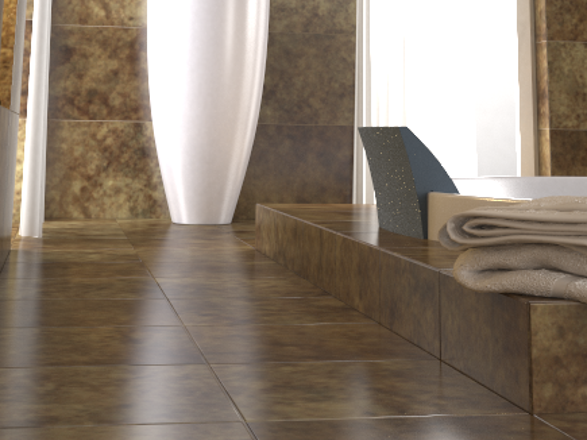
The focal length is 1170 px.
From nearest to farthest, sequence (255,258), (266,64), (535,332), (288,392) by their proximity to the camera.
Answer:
(535,332) < (288,392) < (255,258) < (266,64)

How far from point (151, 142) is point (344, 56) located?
0.83 m

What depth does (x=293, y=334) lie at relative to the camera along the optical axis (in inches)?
78.7

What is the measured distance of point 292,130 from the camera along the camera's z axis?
465 cm

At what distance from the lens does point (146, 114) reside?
14.9ft

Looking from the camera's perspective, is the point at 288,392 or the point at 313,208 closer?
the point at 288,392

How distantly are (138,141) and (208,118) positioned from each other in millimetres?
473

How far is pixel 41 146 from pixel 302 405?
211cm

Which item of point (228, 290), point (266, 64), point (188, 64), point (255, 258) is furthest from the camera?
point (266, 64)

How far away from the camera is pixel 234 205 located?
14.3ft

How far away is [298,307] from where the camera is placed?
7.55ft

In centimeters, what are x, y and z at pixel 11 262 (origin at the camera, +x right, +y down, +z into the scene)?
(-68, 10, 297)

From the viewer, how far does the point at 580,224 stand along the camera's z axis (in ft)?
4.80

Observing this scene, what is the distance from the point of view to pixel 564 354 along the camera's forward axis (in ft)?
4.84

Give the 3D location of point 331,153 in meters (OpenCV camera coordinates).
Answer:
(0.15, -0.26, 4.69)

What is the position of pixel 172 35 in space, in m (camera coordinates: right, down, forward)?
(-0.43, -0.63, 4.15)

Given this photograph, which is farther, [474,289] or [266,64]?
[266,64]

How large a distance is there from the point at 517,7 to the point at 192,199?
166 cm

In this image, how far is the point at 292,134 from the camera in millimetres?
4653

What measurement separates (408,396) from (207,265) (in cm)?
148

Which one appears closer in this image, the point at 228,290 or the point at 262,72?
the point at 228,290

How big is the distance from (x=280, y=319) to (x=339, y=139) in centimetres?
259

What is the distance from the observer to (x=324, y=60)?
15.3 ft
